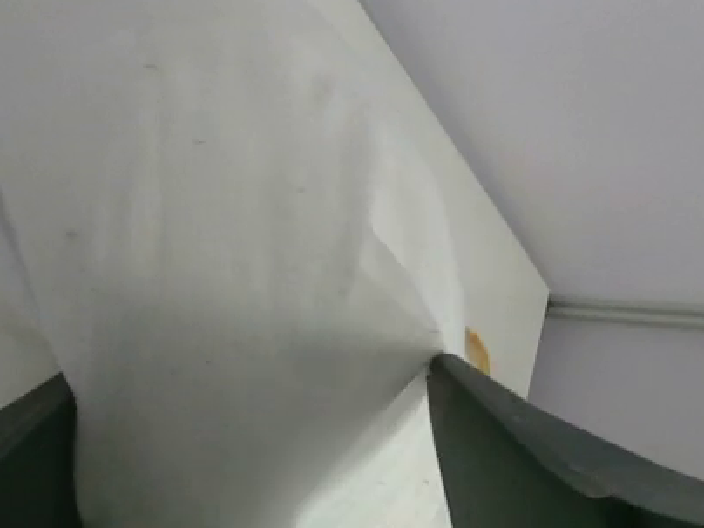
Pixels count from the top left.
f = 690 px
larger camera distance point (690, 255) or point (516, 61) = Point (690, 255)
point (506, 269) distance from viewpoint = 94 centimetres
sensor-to-point (624, 344) distance = 114 centimetres
depth at point (537, 324) = 106 centimetres
point (513, 168) distance from point (408, 122) = 20 centimetres
distance camera to point (408, 122) = 72 centimetres
3D distance between point (690, 255) and point (537, 324) = 23 centimetres
point (513, 168) distance to camera = 86 centimetres
